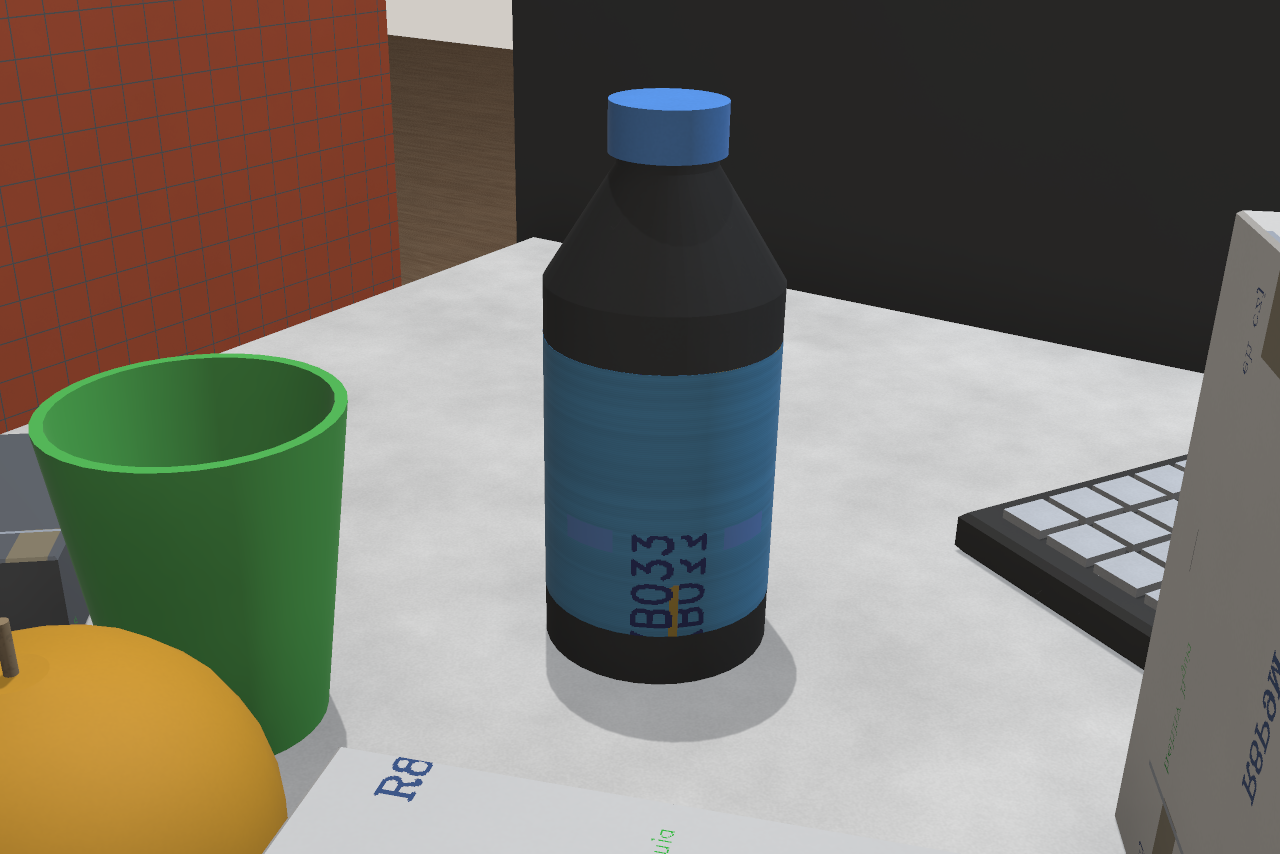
What distance is the bottle at pixel <661, 404> from the camera at?
Around 32.6 cm.
What is the depth value of the cup at pixel <213, 526>?
Around 28.9 cm.
how far away is the point at <74, 522> from the camera in this shot
Around 29.4 cm.
How far does the point at <1213, 269> lie from the point of view of this shot?
Around 56.1 cm.
Checking: how far is the point at <586, 541> from my camera right now?
Around 34.9 cm.
Answer this for the image: the point at <945, 596> closer to the camera than the point at <113, 827>? (yes/no)
No.
How much is the distance from the cup at pixel <213, 526> to the bottle at pixel <661, 404>?
Around 10.7 cm.
